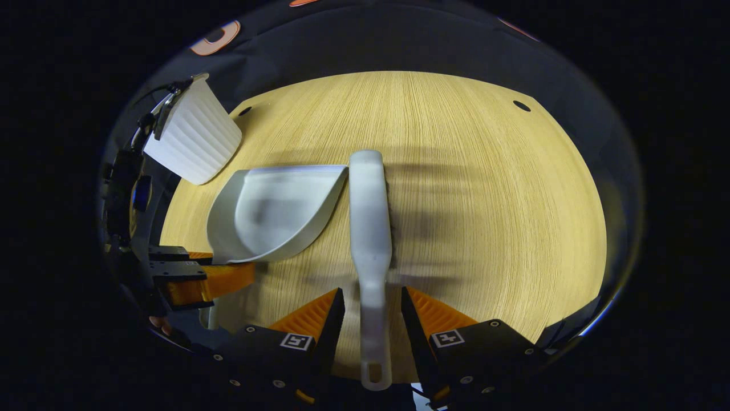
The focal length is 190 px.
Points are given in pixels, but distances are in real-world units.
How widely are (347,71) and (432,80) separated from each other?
0.719 feet

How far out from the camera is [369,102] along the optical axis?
267 millimetres

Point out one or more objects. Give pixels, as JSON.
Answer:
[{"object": "broom", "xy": [369, 211]}]

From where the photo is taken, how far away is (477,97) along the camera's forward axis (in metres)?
0.247

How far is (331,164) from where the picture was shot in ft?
0.706

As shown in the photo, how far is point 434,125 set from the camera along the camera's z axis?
0.742 feet

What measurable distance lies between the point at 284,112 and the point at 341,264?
34.5cm

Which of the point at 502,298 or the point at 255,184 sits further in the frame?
the point at 255,184

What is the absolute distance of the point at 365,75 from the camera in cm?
31.8

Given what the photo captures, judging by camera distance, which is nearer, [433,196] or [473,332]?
[473,332]

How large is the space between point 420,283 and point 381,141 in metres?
0.198

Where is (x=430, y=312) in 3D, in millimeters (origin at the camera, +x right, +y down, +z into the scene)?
(41, 74, 94)

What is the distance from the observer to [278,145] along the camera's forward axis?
0.841ft

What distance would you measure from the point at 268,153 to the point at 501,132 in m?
0.379

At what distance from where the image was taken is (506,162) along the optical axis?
0.189m

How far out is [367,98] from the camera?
273mm

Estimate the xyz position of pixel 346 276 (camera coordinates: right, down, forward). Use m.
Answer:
(-0.020, 0.075, 0.170)

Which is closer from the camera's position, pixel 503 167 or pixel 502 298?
pixel 502 298
